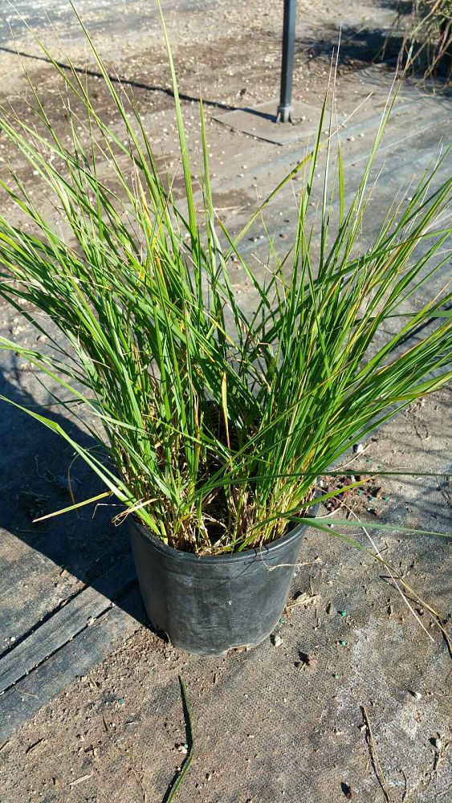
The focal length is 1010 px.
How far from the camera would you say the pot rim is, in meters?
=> About 1.58 metres.
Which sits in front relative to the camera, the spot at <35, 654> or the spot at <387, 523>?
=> The spot at <35, 654>.
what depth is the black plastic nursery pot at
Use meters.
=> About 1.64 metres.
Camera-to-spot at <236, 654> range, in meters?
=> About 1.83 metres.
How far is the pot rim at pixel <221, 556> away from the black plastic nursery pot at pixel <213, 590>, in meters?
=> About 0.09 metres.
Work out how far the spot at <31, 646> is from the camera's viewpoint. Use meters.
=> About 1.82 metres.
